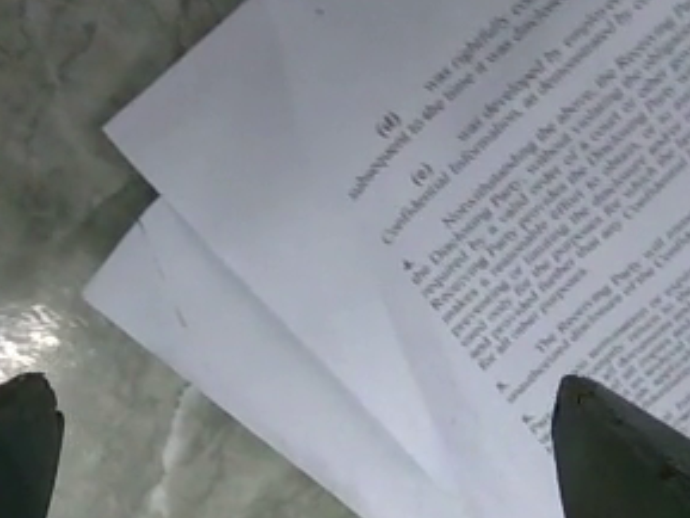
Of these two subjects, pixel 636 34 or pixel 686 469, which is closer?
pixel 686 469

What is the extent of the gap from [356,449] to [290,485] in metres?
0.02

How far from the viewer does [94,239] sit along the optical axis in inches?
6.65

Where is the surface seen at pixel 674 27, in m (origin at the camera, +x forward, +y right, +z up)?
(0.195, 0.068, 0.048)

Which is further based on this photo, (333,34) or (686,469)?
(333,34)

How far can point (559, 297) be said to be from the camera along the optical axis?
0.21m

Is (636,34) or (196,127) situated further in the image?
(636,34)

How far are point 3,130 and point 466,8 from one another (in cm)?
8.6

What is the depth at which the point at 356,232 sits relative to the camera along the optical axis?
18.7 cm

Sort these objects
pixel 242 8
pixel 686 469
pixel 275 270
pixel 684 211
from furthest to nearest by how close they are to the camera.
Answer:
1. pixel 684 211
2. pixel 275 270
3. pixel 242 8
4. pixel 686 469

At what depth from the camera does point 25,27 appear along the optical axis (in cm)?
15.1

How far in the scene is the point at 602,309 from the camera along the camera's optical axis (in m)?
0.22

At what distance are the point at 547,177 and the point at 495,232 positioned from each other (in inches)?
0.62

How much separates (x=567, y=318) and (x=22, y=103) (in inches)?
4.95

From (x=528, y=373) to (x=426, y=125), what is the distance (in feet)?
0.22

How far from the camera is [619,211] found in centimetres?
20.7

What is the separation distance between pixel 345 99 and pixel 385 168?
1.7cm

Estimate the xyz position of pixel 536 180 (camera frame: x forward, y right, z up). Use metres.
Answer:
(0.197, 0.040, 0.016)

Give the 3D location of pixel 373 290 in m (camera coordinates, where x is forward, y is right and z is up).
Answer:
(0.193, 0.006, -0.006)

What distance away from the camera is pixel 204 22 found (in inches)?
6.37

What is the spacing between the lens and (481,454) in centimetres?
22.0

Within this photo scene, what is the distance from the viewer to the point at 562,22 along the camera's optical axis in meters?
0.18

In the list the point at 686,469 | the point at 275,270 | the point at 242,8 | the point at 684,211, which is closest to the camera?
the point at 686,469
